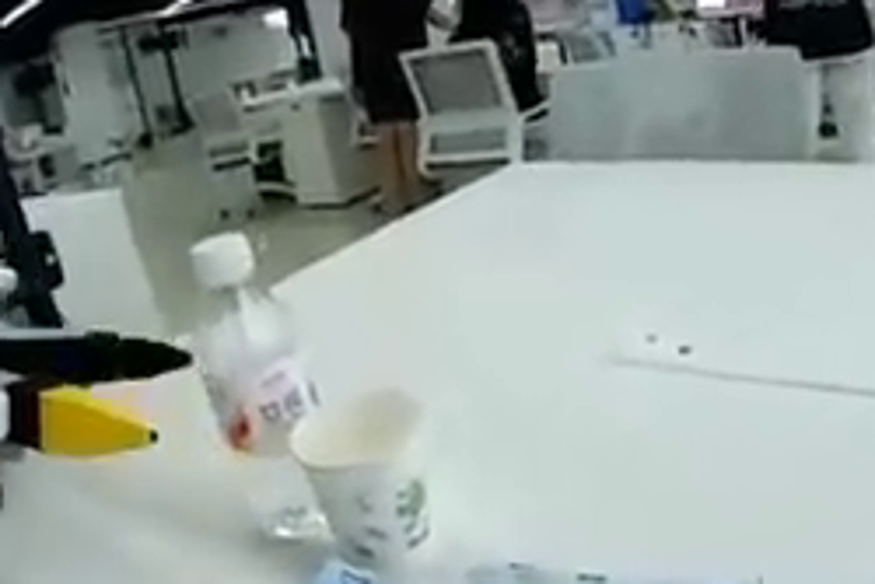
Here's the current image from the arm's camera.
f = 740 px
Suppose the white cap at column 222, row 260 is pushed on its right side, camera view. Does it slide toward the paper cup at column 355, row 445?
no
If y counts upward from the bottom of the image, does min(y of the paper cup at column 355, row 445, y of the white cap at column 222, row 260) equal the y of the paper cup at column 355, row 445?
yes
If the paper cup at column 355, row 445 were pushed straight away from the white cap at column 222, row 260, which way would it move from the camera's view, left or right?
right
